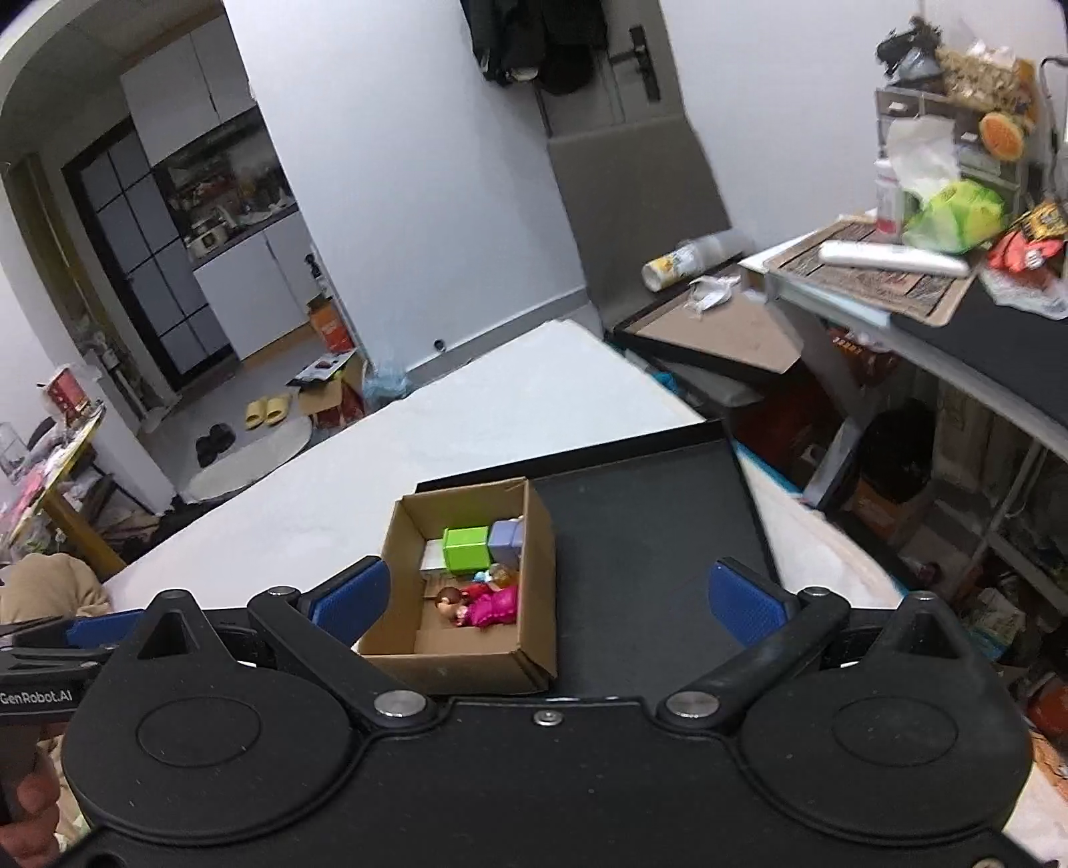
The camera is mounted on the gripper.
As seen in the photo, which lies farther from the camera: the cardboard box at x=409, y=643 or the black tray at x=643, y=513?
the black tray
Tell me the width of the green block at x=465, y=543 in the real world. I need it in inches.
approximately 2.0 inches
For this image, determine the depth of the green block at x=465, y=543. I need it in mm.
approximately 521 millimeters
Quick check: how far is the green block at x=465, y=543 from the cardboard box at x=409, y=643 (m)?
approximately 0.124 meters
